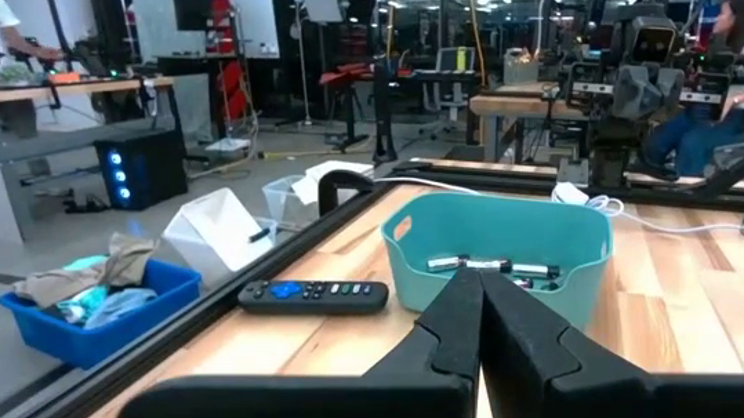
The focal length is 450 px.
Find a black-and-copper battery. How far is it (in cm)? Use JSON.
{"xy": [441, 264], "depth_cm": 45.0}
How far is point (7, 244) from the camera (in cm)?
202.8
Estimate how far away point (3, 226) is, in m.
2.036
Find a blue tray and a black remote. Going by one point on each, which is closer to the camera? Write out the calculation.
Blue tray: at (530, 232), depth ≈ 45.8 cm
Black remote: at (269, 297), depth ≈ 38.5 cm
Comparison: 38.5 < 45.8
Closer: black remote
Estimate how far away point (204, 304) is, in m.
0.382
